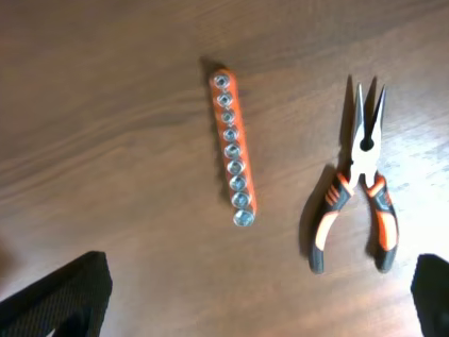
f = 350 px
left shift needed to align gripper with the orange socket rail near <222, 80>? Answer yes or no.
Yes.
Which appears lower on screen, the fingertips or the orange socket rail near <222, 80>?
The fingertips.
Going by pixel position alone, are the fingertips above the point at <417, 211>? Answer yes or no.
No.
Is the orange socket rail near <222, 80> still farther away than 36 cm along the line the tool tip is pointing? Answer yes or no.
No.
